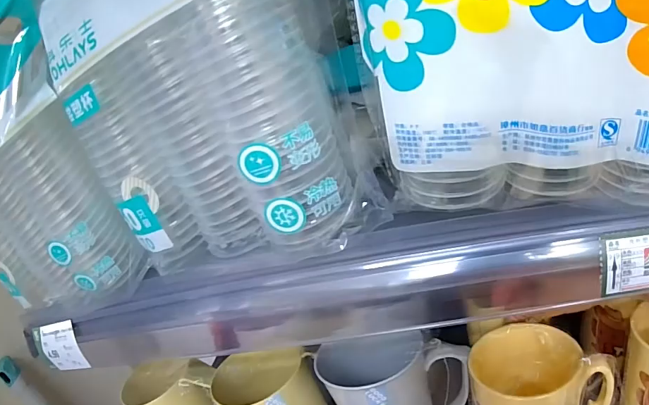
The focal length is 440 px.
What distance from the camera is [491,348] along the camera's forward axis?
30.2cm

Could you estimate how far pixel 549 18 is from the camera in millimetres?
129

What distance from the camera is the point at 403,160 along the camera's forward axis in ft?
0.602

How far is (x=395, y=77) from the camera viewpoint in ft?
0.538

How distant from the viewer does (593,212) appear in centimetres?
17.5

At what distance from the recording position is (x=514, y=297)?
307 millimetres

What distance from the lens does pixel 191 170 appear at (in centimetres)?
22.7

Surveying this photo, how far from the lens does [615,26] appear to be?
12.6 centimetres

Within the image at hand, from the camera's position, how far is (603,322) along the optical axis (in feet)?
1.014
